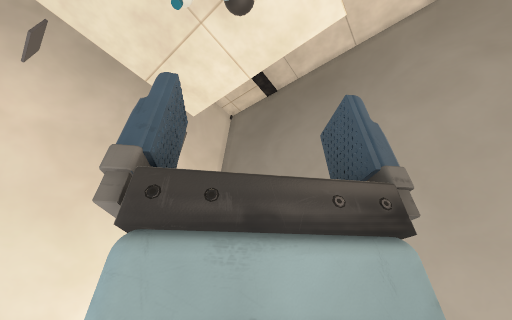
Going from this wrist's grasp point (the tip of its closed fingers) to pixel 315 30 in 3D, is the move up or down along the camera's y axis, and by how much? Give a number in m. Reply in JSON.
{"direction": "up", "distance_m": 0.462}

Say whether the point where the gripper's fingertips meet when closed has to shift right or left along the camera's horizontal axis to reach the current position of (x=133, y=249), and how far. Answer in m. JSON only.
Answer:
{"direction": "left", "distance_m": 0.035}

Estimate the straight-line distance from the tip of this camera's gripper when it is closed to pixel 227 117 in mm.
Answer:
2143

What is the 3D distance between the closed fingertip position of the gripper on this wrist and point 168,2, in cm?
86.0

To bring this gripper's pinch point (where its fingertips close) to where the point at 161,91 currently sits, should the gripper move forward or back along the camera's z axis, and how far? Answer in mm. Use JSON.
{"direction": "back", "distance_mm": 32}

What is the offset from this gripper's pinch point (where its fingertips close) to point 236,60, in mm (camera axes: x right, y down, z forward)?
(-90, -410, 757)

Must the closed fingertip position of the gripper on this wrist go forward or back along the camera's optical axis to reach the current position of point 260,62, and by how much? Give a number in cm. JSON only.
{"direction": "forward", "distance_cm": 75.6}

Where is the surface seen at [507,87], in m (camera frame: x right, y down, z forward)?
(1.057, -0.305, 0.835)

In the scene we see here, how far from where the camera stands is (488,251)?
66.3 cm

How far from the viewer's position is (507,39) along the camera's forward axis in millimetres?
917

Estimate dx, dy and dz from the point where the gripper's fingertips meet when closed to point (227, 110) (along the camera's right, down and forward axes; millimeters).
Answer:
(-317, -513, 2064)

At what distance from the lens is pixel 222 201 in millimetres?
63

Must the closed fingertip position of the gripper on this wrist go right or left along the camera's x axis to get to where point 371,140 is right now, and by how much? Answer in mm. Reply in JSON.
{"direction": "right", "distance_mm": 54}

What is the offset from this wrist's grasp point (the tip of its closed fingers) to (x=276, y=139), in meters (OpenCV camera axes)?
(0.162, -0.132, 1.470)

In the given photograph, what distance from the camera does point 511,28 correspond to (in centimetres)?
92.8

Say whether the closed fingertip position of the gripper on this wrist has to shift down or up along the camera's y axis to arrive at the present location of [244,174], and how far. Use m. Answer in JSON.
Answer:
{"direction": "down", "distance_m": 0.037}

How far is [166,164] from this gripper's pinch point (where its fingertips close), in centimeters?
6.6

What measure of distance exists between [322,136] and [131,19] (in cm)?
98.2

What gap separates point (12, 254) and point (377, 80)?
2.02 metres

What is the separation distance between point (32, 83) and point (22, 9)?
432mm
